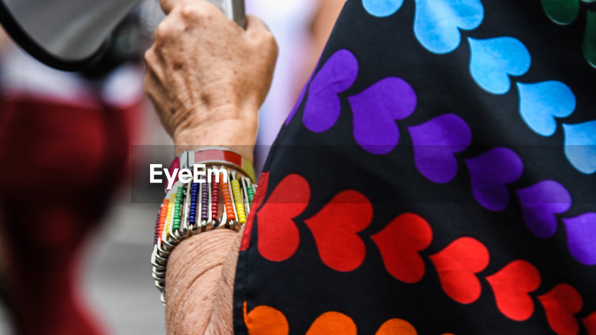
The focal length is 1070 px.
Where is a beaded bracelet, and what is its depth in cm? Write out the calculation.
Pixel: (201, 205)
Edge pixels: (150, 263), (242, 156)
Size in pixels = √((242 − 150)² + (263 − 156)²) = 141 px
Physical size ≈ 9.0 cm
Depth = focal length × physical size / size in pixels = 1070 × 9.0 / 141 = 68.3 cm
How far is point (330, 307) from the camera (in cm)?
59.7
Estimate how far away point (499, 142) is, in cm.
58.2
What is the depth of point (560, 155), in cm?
58.5
